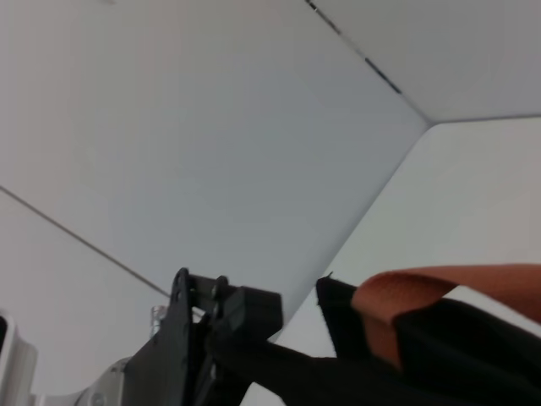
Prompt: Let me know the depth of point <113, 19>.
Response: 59.7 centimeters

Prompt: Which has the larger distance to the camera, point <215, 106> or point <452, 222>?
Response: point <215, 106>

Prompt: What distance is point <386, 41> from the camera at?
Response: 61.9 centimeters

Prompt: How far is it from point <455, 112> over to point <215, 106>?
Response: 30.3 centimeters

Prompt: Calculate the distance from point <469, 92> to point <135, 240>.
Response: 43.6 centimeters

Prompt: Determine the distance from point <386, 41> to point <452, 222>.
Response: 23.3 centimeters

